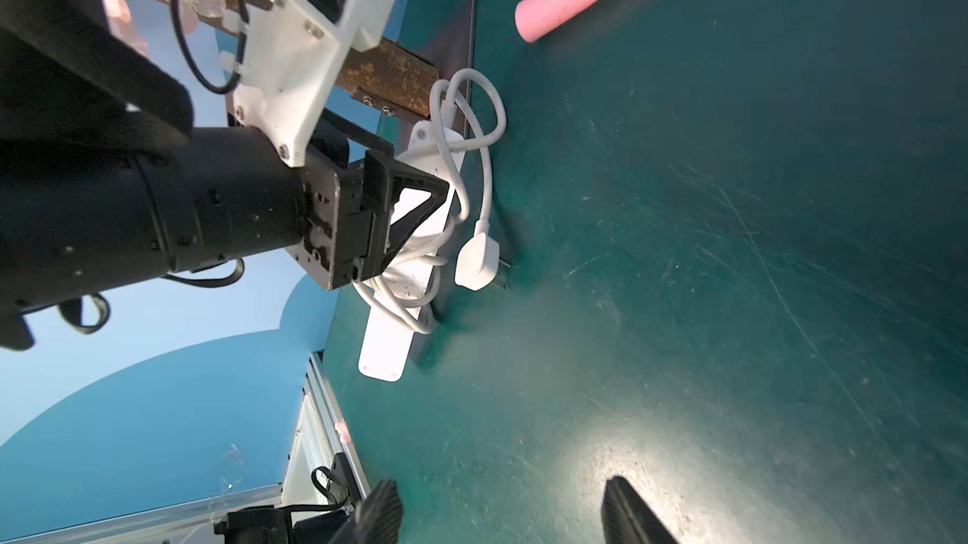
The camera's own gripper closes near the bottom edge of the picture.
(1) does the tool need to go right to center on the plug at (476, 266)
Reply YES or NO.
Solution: NO
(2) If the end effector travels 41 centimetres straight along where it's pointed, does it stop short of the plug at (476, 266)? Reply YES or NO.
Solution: NO
